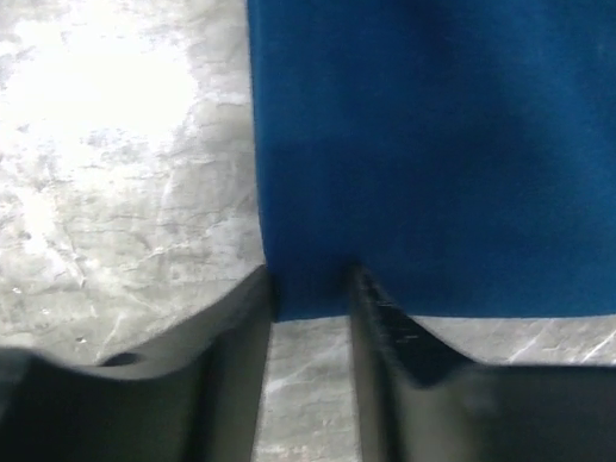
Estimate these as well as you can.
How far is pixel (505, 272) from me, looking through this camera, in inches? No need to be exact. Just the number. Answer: 6
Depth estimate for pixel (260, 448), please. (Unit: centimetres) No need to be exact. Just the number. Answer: 20
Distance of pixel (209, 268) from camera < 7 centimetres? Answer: No
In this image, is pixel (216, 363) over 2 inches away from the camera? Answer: Yes
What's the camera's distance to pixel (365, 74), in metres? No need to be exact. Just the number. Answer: 0.12
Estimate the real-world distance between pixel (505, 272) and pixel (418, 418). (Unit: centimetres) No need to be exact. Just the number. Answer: 12
